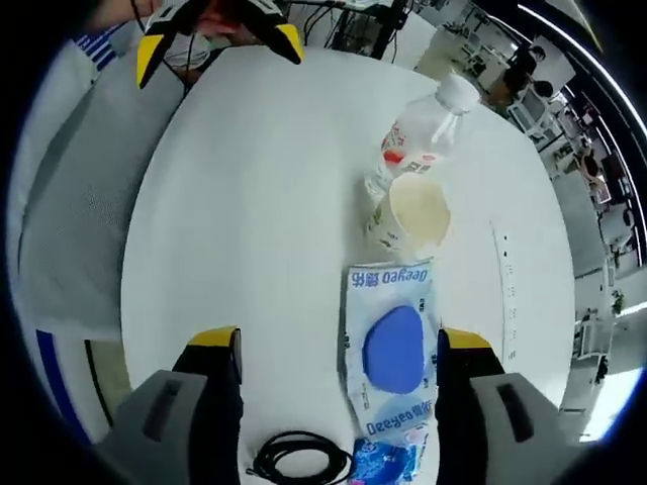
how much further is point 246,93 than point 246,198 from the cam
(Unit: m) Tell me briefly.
By about 0.053 meters.
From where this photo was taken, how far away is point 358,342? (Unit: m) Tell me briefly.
0.201 meters.
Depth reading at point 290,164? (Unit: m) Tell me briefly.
Estimated at 0.254 meters.
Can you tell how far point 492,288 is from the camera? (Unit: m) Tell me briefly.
It's about 0.266 meters away.
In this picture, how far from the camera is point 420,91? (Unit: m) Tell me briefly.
Roughly 0.391 meters.
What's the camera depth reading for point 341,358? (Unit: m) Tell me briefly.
0.198 meters from the camera.
